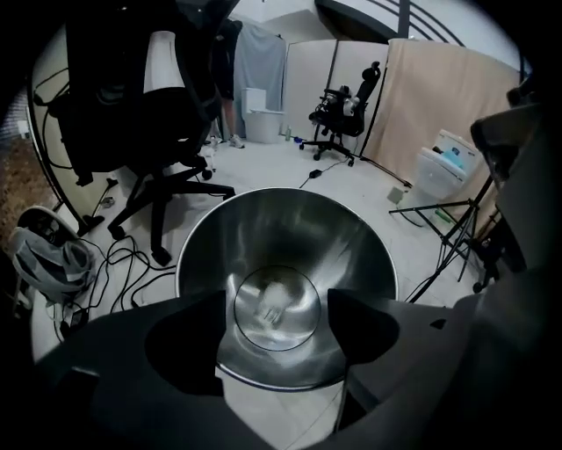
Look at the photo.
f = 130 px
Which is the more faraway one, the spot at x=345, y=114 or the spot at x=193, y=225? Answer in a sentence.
Given the spot at x=345, y=114 and the spot at x=193, y=225, the farther one from the lens is the spot at x=345, y=114.

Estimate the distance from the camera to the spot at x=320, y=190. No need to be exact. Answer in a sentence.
The distance between the camera and the spot at x=320, y=190 comes out to 81 cm.

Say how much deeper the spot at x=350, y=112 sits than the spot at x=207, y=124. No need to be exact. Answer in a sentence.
The offset in depth of the spot at x=350, y=112 relative to the spot at x=207, y=124 is 62 cm.

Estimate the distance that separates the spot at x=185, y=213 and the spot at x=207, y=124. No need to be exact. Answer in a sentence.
The spot at x=207, y=124 lies at a distance from the spot at x=185, y=213 of about 42 cm.

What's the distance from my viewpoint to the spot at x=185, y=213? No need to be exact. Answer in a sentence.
Relative to the camera, the spot at x=185, y=213 sits at a depth of 54 cm.

